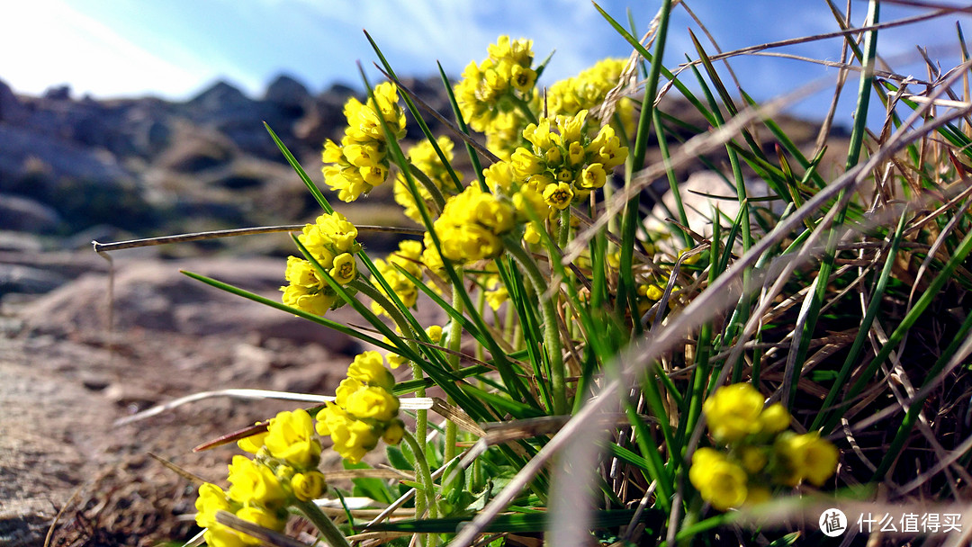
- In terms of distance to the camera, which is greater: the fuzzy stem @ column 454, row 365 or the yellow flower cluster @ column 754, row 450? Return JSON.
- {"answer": "fuzzy stem"}
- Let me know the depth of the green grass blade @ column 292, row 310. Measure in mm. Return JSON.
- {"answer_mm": 102}
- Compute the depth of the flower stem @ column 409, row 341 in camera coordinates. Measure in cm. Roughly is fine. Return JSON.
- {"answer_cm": 11}
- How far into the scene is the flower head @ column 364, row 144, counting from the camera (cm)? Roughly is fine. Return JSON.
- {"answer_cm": 12}
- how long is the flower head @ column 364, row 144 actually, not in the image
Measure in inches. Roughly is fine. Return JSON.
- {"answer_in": 1}
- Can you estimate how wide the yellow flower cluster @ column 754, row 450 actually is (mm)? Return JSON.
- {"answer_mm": 16}
